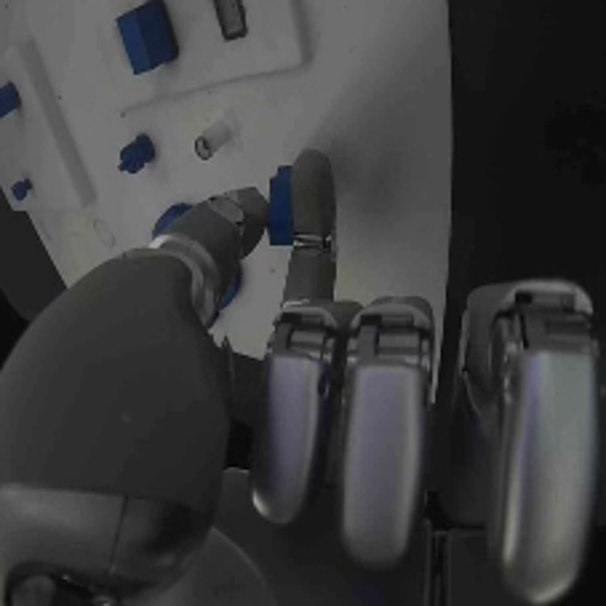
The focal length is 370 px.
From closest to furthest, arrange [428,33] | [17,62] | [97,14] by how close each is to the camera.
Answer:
[428,33]
[97,14]
[17,62]

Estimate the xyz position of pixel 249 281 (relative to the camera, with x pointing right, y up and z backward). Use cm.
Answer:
(-3.1, 1.0, -21.5)

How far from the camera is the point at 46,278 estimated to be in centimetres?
37.8

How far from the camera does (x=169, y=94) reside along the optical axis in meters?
0.147

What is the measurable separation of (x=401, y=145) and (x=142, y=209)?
165 millimetres

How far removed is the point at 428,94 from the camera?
0.378 feet

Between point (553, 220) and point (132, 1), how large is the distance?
0.612ft

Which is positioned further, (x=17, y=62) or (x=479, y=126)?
(x=17, y=62)

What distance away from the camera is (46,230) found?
11.91 inches

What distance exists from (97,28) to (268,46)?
92 millimetres

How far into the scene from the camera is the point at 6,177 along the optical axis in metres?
0.250

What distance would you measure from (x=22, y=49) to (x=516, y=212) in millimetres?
274

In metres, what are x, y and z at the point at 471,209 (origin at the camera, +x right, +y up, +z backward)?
(0.068, 0.028, -0.138)

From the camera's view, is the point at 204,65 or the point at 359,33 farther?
the point at 204,65

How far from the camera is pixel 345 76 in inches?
4.83

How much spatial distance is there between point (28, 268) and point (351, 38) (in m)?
0.473

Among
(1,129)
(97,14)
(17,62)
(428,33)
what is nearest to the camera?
(428,33)

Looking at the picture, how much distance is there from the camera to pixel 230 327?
25.3 cm

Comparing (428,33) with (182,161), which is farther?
(182,161)

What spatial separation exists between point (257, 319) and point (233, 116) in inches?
4.38

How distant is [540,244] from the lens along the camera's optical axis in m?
0.133

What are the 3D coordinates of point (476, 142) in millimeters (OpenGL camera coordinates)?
(65, 45, -122)

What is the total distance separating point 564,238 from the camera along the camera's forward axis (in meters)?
0.127
